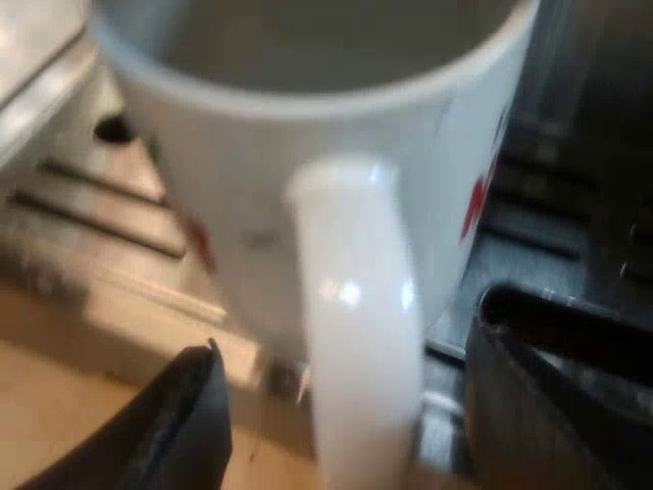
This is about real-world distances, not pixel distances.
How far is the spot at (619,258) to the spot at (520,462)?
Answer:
4.0 in
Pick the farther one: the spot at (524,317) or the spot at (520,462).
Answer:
the spot at (524,317)
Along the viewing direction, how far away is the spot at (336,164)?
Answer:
4.0 in
